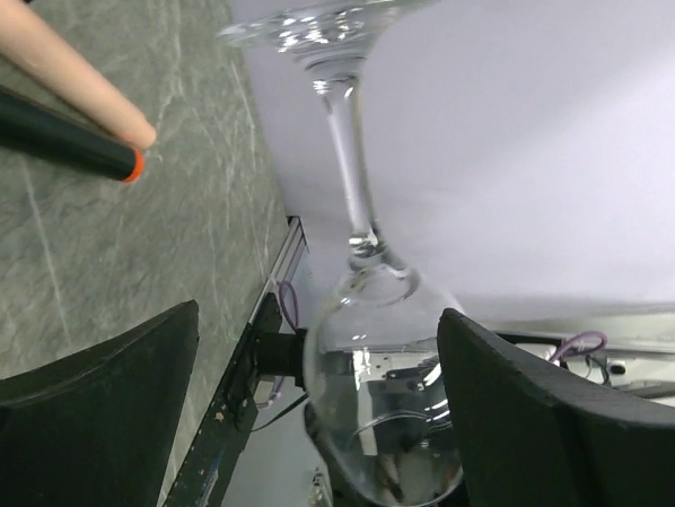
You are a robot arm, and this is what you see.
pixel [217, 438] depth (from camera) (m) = 0.550
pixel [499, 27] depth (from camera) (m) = 0.585
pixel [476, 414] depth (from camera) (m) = 0.106
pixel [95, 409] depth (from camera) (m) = 0.085
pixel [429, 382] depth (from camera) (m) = 0.161
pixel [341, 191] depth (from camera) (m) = 0.796
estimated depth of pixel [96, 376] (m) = 0.085
